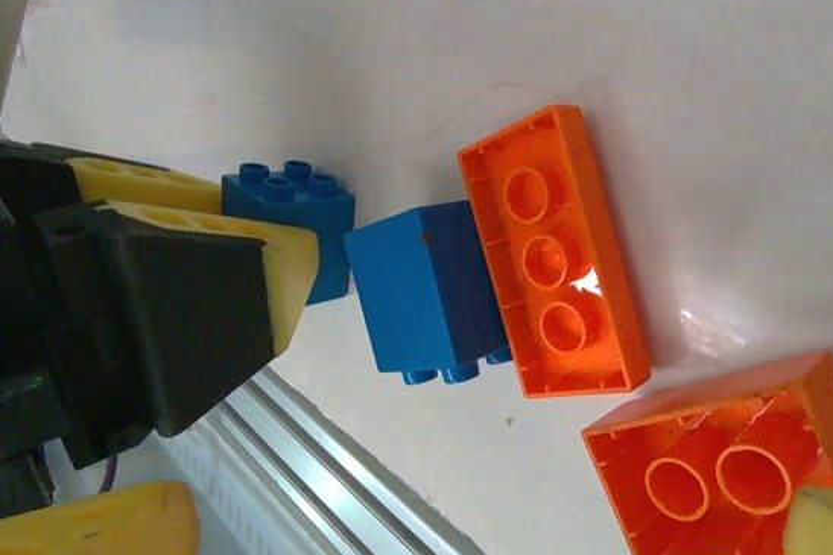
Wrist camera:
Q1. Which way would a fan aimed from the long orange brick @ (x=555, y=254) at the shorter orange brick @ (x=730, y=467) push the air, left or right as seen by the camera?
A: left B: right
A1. B: right

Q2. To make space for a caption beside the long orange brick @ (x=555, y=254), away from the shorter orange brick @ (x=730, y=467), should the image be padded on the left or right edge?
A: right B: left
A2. B: left

